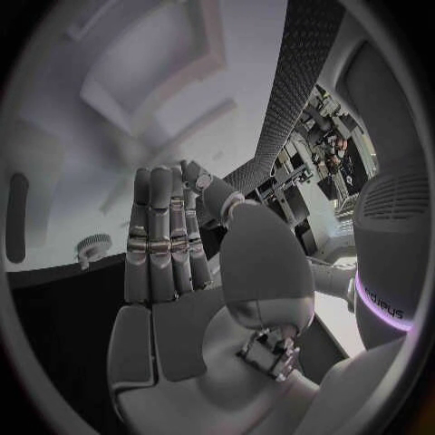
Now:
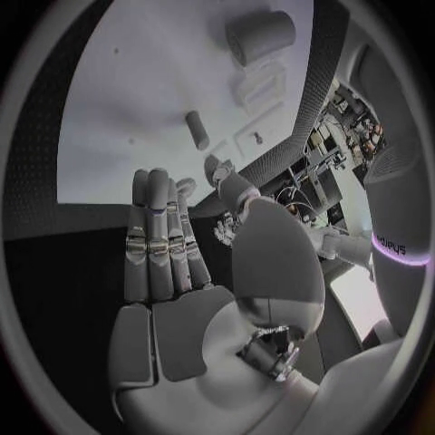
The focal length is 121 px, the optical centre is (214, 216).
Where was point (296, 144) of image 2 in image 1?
[263, 164]
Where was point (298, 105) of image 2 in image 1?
[265, 110]
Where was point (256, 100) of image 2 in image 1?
[159, 92]
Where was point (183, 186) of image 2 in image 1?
[89, 246]
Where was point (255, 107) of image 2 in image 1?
[164, 109]
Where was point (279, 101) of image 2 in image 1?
[227, 97]
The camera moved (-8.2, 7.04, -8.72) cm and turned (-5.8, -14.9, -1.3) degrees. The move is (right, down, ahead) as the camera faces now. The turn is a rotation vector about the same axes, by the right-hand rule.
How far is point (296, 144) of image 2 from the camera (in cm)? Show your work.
Match in image 1: (263, 164)
Lens distortion: too large to triangulate
Estimated depth ≈ 37.7 cm
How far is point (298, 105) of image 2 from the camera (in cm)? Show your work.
Match in image 1: (265, 110)
Lens distortion: too large to triangulate
Estimated depth ≈ 18.1 cm
